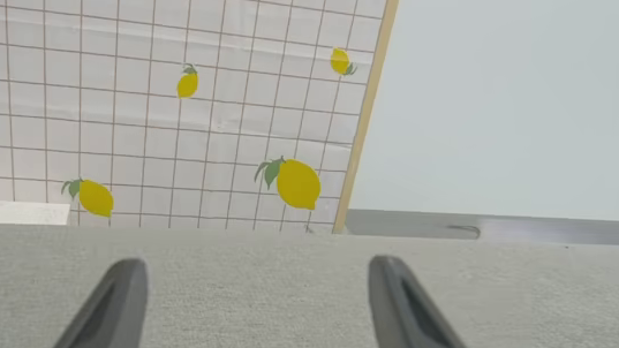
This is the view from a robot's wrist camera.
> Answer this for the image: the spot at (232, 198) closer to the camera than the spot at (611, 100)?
Yep
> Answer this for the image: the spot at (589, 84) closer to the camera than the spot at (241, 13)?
Nope
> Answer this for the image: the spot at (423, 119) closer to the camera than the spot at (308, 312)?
Nope
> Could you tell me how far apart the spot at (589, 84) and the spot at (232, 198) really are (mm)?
813 millimetres
